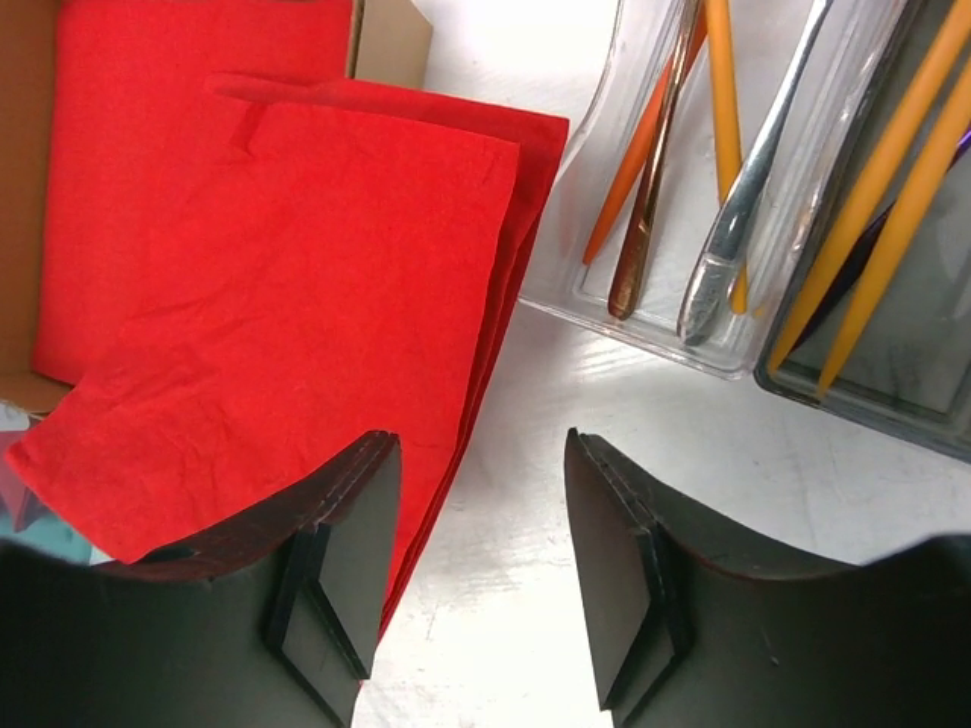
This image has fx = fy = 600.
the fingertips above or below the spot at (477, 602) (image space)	Above.
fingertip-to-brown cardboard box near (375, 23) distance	174 millimetres.
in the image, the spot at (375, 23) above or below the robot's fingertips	Above.
